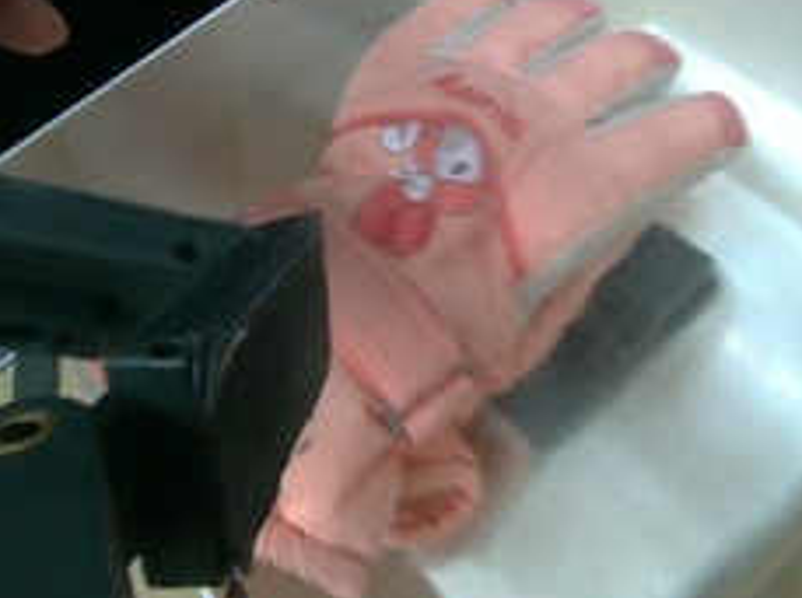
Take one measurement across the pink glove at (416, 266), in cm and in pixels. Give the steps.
Actual size ≈ 8.3 cm
Edge pixels: (303, 183), (540, 357)
Apparent size = √((540 - 303)² + (357 - 183)²) = 294 px
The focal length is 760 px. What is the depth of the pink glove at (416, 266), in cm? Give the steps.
Depth = focal length × actual size / apparent size = 760 × 8.3 / 294 = 21.5 cm
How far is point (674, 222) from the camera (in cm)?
31.4
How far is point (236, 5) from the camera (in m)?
0.233
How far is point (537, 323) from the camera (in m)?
0.214
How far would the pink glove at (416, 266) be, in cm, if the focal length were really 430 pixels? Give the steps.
Depth = focal length × actual size / apparent size = 430 × 8.3 / 294 = 12.1 cm
